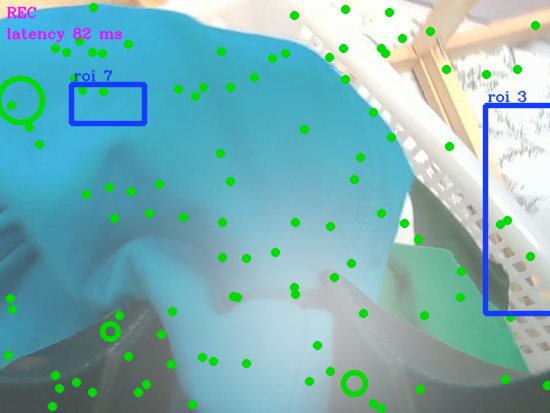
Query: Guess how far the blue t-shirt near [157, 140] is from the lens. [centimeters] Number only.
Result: 11
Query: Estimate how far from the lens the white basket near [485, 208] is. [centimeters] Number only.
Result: 25
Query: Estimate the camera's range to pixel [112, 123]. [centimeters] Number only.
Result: 11
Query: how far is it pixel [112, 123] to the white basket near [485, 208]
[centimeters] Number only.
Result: 22
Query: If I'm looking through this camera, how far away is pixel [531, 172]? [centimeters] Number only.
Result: 37
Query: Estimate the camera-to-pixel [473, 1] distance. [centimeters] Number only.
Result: 31
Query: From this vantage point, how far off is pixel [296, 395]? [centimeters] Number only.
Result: 10
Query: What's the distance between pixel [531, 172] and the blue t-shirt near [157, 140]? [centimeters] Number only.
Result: 36
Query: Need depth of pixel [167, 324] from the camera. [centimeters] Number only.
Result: 11
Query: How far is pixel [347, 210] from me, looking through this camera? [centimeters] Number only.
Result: 14
